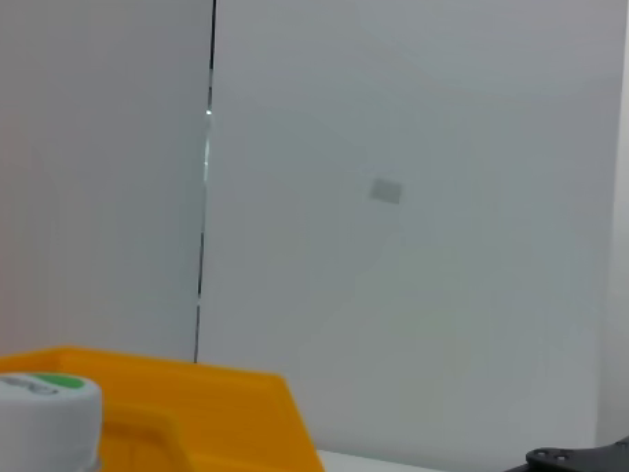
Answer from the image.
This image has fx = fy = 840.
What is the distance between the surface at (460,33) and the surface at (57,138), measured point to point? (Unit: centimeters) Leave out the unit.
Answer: 38.5
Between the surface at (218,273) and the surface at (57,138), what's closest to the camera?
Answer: surface at (57,138)
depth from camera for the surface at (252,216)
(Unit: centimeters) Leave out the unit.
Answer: 86.8
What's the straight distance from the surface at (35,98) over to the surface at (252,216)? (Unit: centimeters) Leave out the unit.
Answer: 28.8
